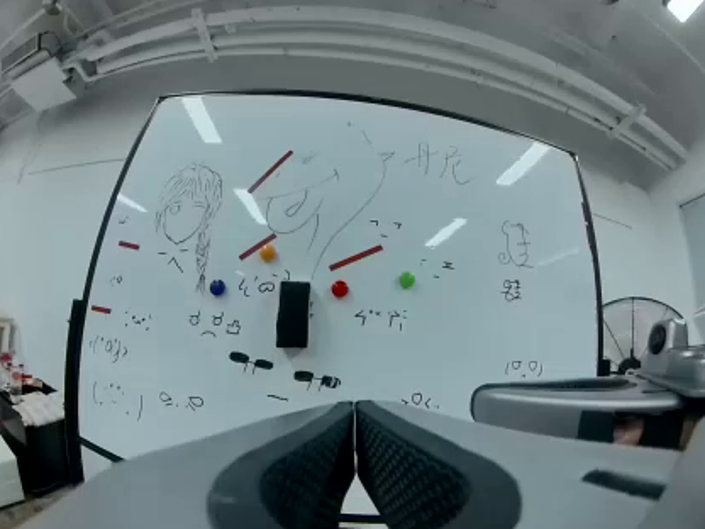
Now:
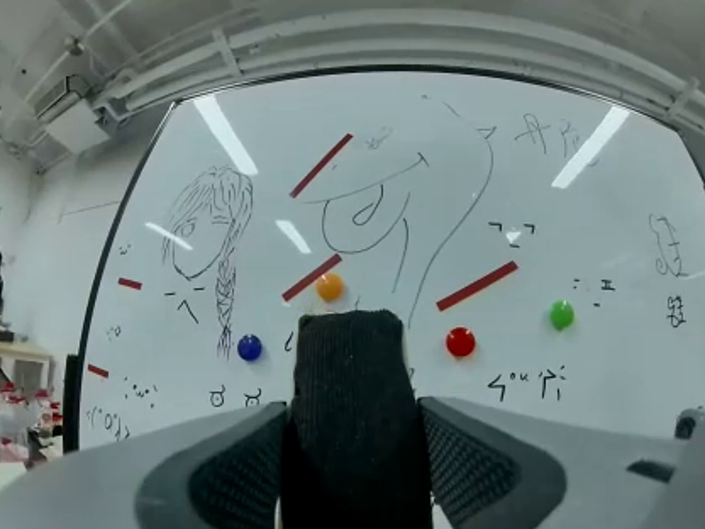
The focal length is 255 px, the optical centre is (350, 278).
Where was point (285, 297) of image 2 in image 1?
[241, 257]
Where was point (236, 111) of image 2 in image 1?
[217, 113]
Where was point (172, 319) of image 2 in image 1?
[163, 270]
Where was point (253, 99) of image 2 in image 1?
[230, 105]
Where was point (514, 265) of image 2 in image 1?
[380, 247]
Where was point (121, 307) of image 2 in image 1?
[121, 262]
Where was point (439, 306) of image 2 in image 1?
[330, 267]
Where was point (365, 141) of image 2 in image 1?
[300, 157]
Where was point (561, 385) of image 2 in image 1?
[403, 322]
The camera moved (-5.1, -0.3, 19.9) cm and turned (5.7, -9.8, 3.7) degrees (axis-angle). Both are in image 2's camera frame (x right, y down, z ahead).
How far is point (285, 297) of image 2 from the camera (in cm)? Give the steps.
In image 1: (241, 257)
Lens distortion: small
Corrected for the turn = (241, 257) rotated by (-5.7, 9.8, -3.7) degrees = (289, 288)
Parallax in y = 288 − 297 = -9 px, too small to triangulate
Estimated depth ≈ 28.6 cm
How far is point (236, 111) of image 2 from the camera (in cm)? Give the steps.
In image 1: (217, 113)
Lens distortion: too large to triangulate
Estimated depth ≈ 40.6 cm
